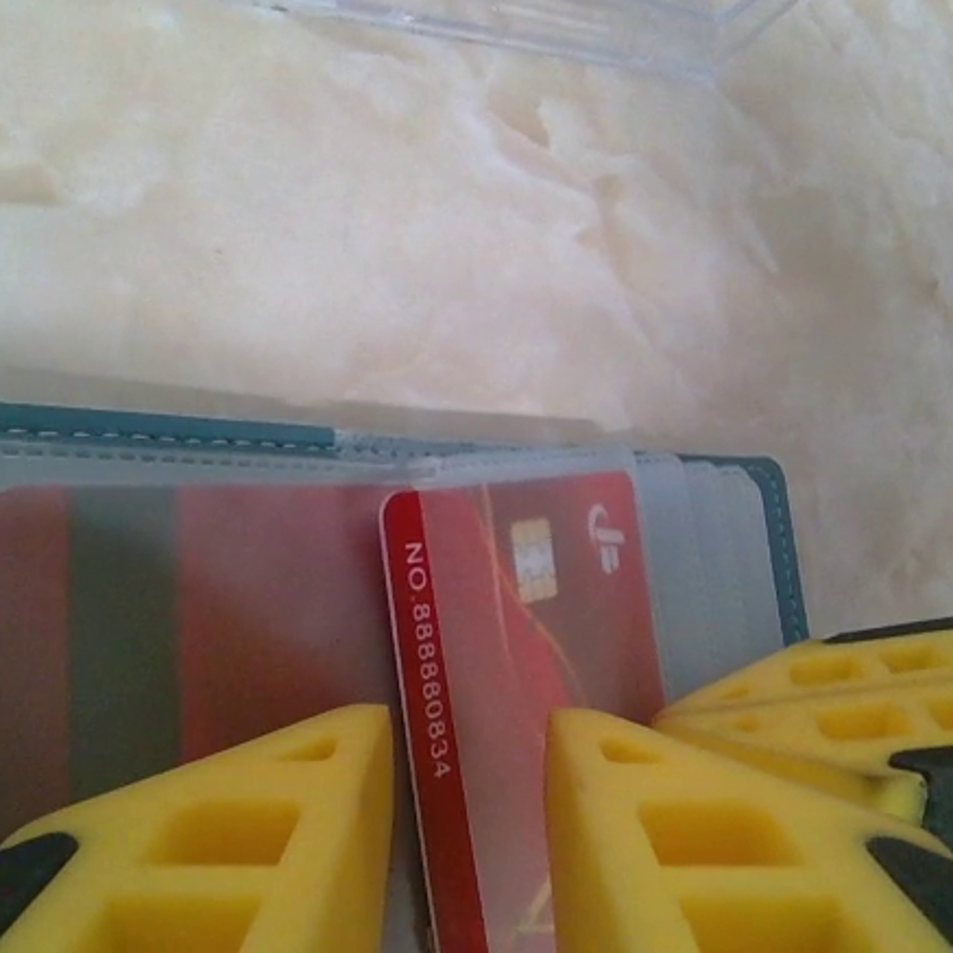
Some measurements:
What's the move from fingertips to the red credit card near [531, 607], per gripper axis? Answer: Right 0.008 m, then up 0.002 m, then forward 0.023 m.
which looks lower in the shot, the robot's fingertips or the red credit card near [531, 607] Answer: The robot's fingertips.
